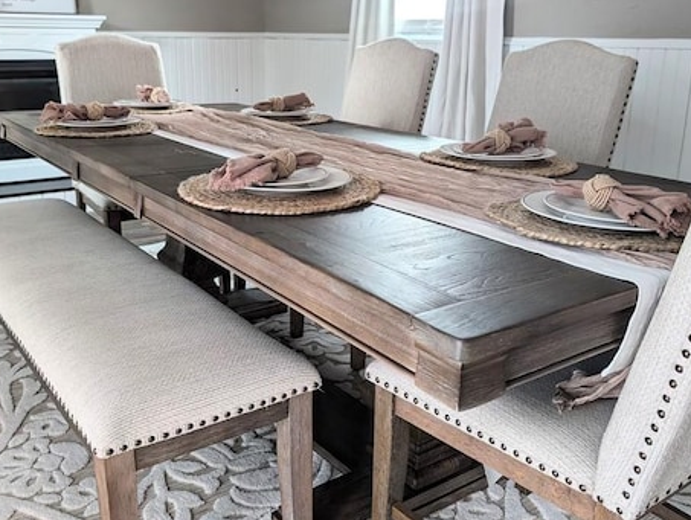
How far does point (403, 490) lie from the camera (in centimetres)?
145

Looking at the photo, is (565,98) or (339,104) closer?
(565,98)

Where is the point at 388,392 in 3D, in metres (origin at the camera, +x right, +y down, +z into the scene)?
(0.08, 0.24, 1.32)

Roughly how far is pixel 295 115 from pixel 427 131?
5.27 feet

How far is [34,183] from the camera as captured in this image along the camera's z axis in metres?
4.22

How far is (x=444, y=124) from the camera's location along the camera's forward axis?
3.68 meters

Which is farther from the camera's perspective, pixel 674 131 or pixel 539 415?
pixel 674 131

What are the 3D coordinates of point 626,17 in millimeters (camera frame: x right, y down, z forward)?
(1150, -996, 2918)

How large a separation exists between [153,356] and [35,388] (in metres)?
1.07

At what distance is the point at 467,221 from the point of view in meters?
1.24

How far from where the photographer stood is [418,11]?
13.0 feet

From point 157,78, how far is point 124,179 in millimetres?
1667

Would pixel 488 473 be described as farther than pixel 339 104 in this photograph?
No

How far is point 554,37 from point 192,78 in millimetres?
2764

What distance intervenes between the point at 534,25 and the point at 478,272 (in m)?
2.64

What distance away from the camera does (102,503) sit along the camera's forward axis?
117cm

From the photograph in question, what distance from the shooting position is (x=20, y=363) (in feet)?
7.44

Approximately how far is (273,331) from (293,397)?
1302mm

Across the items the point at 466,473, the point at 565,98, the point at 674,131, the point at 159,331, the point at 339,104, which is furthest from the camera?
the point at 339,104

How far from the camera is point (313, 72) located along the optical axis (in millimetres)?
4846

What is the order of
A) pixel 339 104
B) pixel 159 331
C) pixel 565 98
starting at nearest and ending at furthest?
pixel 159 331, pixel 565 98, pixel 339 104

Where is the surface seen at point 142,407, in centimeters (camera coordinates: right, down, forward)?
(-33, 24, 114)

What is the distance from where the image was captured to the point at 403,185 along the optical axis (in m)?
1.49
